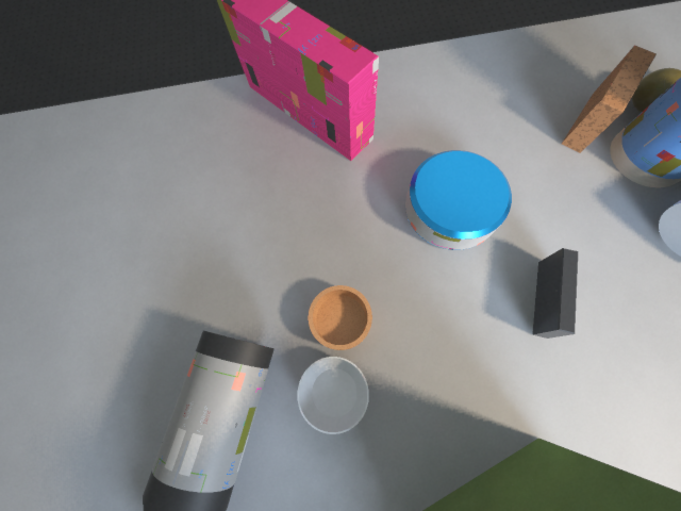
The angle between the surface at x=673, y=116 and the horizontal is 90°.
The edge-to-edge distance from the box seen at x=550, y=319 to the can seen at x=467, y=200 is 4.6 cm.
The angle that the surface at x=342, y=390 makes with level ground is 0°.
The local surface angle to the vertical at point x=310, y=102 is 0°.
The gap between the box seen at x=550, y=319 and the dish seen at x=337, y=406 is 14.1 cm.
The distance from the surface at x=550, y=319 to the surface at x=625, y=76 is 22.0 cm.
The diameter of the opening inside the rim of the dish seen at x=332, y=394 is 5.1 cm.
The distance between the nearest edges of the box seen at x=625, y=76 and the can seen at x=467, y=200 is 9.1 cm.
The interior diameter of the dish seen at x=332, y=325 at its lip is 4.4 cm.
